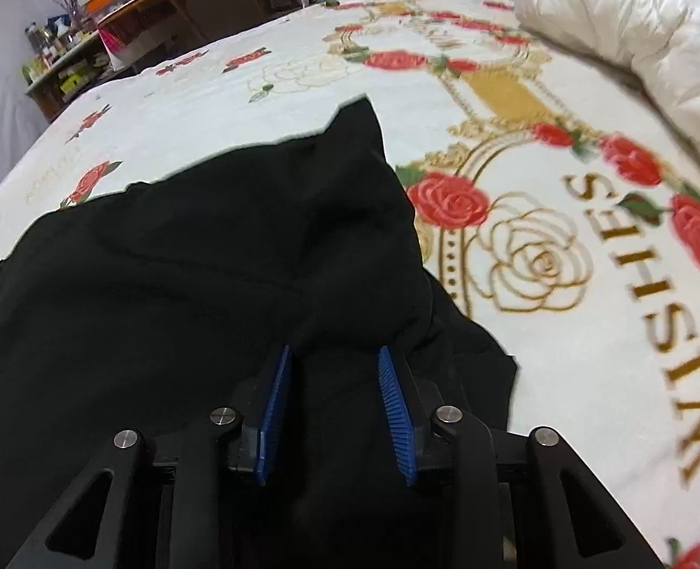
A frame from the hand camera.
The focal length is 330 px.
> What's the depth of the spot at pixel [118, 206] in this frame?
About 17.7 centimetres from the camera.
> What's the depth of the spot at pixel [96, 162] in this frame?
About 42.5 centimetres from the camera.
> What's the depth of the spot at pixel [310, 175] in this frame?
About 16.4 centimetres from the camera.
